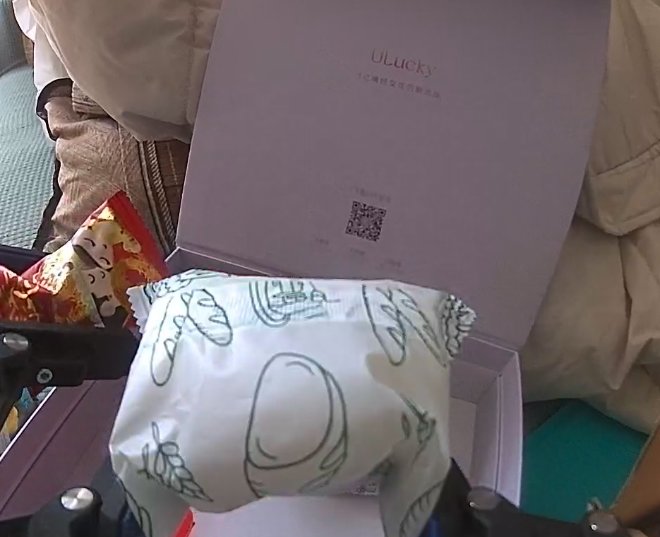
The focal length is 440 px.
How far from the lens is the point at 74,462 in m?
0.188

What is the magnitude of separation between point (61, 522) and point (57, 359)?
5.8 centimetres

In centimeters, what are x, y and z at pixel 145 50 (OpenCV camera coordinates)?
(-10.4, -13.1, 21.6)

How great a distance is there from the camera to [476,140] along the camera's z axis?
214 millimetres

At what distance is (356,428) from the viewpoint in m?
0.071

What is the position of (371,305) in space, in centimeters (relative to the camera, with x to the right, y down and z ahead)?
(0.9, 0.8, 9.3)

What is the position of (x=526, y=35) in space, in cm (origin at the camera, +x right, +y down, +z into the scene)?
(11.0, -12.7, 19.4)

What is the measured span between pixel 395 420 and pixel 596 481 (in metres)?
0.264

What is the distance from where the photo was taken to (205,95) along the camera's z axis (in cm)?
23.6

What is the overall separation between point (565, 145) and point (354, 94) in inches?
4.65

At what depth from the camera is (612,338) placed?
0.227 m

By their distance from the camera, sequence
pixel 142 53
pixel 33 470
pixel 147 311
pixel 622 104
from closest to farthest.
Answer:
1. pixel 147 311
2. pixel 33 470
3. pixel 142 53
4. pixel 622 104

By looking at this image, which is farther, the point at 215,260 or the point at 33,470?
the point at 215,260

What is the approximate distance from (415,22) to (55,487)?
0.312 metres

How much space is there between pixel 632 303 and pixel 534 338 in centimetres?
7.5

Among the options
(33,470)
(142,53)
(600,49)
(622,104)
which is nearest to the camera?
(33,470)

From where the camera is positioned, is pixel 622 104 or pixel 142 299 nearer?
pixel 142 299

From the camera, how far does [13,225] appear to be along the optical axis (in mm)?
335

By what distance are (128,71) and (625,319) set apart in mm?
339

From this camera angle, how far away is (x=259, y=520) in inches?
7.55

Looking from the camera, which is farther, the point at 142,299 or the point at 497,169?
the point at 497,169

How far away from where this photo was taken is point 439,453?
0.073 m

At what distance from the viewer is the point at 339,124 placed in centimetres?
22.6
